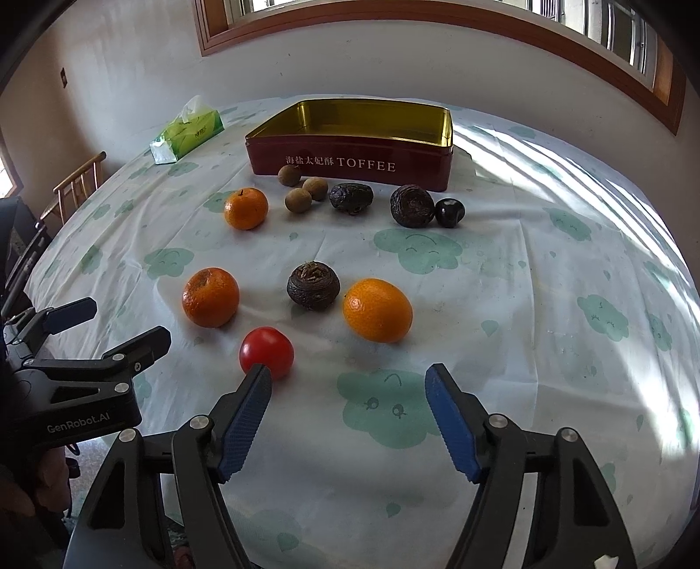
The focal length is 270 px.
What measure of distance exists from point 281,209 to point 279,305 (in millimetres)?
112

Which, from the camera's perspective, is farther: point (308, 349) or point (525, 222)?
point (525, 222)

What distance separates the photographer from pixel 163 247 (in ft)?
0.769

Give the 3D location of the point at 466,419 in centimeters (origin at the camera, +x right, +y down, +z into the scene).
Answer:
(3.7, 3.9, 7.4)

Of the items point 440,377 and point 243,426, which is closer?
point 243,426

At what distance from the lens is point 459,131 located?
36.9 centimetres

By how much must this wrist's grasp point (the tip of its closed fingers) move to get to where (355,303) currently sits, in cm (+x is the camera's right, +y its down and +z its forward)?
(0.3, -3.3, 1.8)

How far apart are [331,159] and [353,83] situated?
22.24 inches

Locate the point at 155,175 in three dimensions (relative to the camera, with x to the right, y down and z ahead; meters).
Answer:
(-0.357, -0.223, 0.364)

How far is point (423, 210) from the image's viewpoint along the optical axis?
208 millimetres

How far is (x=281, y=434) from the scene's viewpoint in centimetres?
13.2

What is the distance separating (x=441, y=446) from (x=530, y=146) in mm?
507

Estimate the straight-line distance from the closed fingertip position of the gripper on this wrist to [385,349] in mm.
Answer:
37

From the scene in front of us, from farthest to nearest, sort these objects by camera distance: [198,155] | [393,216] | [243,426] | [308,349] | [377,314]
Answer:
[198,155], [393,216], [308,349], [377,314], [243,426]

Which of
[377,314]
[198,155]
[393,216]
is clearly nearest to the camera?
[377,314]

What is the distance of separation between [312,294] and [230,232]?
0.418 feet

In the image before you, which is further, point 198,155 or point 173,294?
point 198,155

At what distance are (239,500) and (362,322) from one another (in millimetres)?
125

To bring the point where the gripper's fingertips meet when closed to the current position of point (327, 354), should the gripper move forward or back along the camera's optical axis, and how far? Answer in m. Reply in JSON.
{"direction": "forward", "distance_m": 0.030}

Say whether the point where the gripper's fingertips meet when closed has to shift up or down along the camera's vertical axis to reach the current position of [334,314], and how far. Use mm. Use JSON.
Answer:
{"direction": "up", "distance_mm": 25}

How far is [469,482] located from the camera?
0.355 ft

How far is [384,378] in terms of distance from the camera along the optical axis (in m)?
0.148

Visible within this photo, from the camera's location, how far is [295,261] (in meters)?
0.204

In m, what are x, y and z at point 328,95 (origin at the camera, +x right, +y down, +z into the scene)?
(-0.050, -0.484, 0.516)

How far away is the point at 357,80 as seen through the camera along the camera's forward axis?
572mm

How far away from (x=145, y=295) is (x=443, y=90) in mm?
756

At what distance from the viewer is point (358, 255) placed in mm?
204
